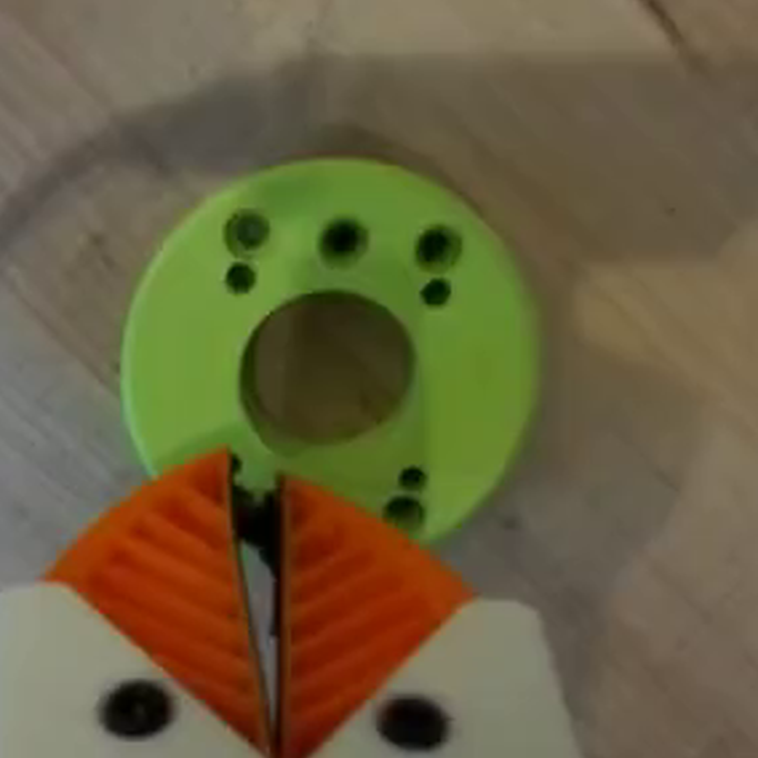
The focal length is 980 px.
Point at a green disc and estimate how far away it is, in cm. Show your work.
Location: (334, 225)
Opposite edges: (139, 286), (535, 385)
Size in pixels = √((535 - 139)² + (385 - 286)²) = 408 px
Actual size ≈ 8.5 cm
Depth = focal length × actual size / size in pixels = 980 × 8.5 / 408 = 20.4 cm
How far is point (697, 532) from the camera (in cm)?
23.3
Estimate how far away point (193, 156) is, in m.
0.212
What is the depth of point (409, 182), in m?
0.194
